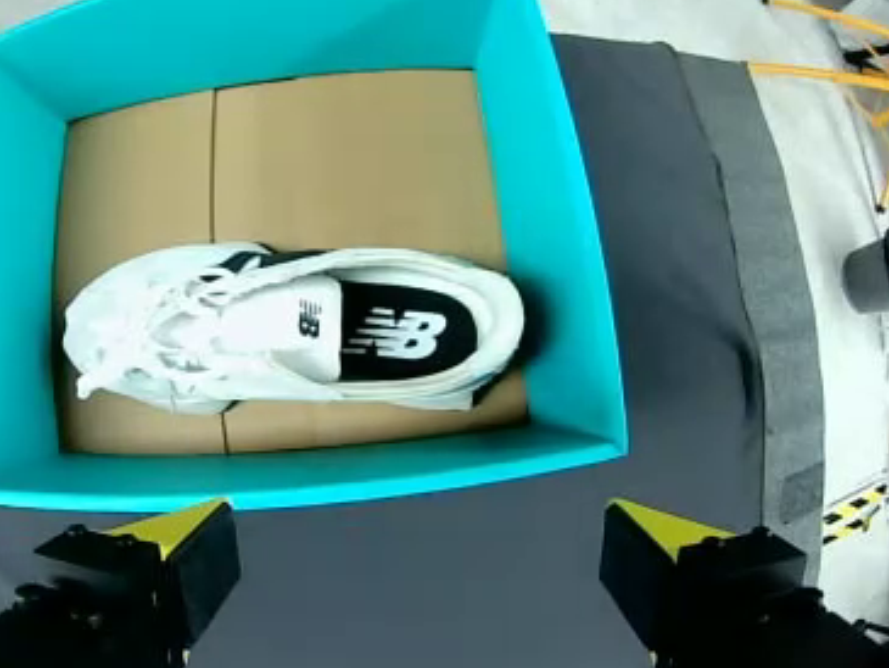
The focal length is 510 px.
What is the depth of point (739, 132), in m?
0.41
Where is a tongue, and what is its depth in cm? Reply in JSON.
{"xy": [291, 320], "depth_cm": 25.5}
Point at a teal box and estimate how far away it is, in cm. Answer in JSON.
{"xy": [425, 3], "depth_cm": 29.5}
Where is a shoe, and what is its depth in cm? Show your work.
Position in the image: (186, 330)
Edge pixels: (293, 254), (293, 398)
Span in the image = 398 − 254 = 144 px
Real span ≈ 7.3 cm
Depth = focal length × real span / span in the image = 510 × 7.3 / 144 = 25.9 cm
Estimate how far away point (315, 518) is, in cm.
33.3
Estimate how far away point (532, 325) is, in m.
0.33
